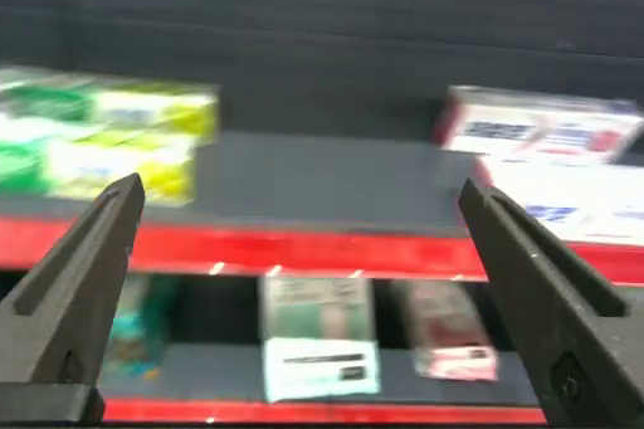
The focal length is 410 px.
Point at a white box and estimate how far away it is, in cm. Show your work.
Position in the image: (599, 203)
Edge pixels: (575, 241), (580, 166)
Apparent span = √((580 − 575)² + (241 − 166)²) = 75 px
Physical span ≈ 6.6 cm
Distance from the camera = focal length × physical span ÷ apparent span = 410 × 6.6 ÷ 75 = 36.1 cm
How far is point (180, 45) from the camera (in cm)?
52.1
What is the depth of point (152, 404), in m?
0.594
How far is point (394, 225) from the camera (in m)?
0.363
